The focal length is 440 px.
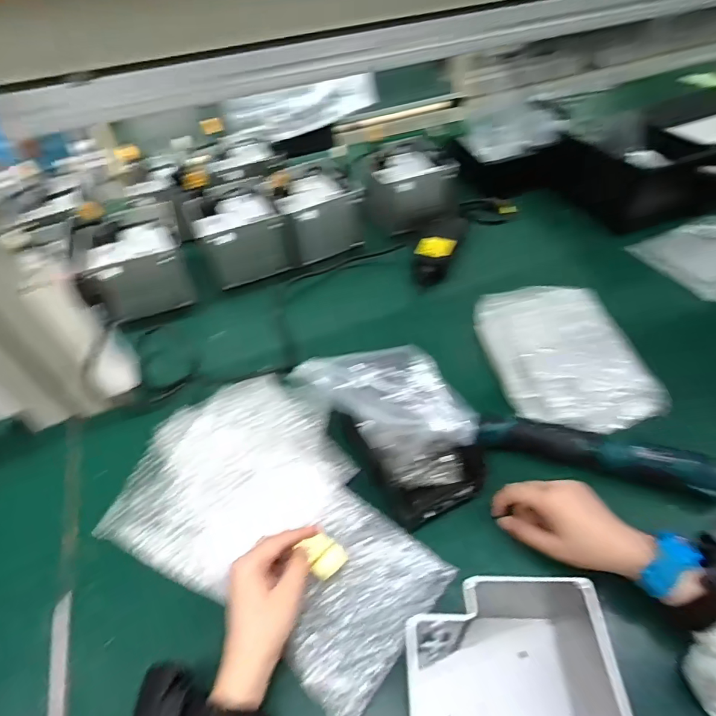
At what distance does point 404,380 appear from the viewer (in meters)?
0.40

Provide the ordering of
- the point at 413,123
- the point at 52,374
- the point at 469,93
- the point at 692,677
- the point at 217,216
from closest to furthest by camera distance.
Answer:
the point at 692,677, the point at 52,374, the point at 217,216, the point at 469,93, the point at 413,123

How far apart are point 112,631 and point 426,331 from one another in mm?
491

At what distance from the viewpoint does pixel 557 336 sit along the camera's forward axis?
23.52 inches

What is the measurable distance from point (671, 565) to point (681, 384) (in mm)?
788

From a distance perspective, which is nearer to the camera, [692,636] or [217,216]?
[692,636]

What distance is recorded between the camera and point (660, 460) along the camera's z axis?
1.488 feet

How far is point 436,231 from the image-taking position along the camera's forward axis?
2.723ft

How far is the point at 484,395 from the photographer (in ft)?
1.86

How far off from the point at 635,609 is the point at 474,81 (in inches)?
62.74

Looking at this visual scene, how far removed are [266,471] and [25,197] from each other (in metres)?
0.67

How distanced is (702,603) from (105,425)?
636 mm

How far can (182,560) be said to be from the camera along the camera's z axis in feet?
1.42

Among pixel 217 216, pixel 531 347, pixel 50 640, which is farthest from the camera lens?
pixel 217 216

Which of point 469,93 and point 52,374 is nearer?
point 52,374

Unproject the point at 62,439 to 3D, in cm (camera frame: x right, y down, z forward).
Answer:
(-36.4, 10.1, 54.6)

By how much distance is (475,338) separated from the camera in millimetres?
597

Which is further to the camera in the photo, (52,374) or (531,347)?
(531,347)

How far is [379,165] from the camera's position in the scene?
0.82 metres

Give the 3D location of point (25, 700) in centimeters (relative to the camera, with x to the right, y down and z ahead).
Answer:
(-28.6, 29.4, 38.2)

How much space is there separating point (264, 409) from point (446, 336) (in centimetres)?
26.5

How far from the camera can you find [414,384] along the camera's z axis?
1.292 ft

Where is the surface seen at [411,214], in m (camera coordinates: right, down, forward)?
(0.102, -0.271, 0.836)
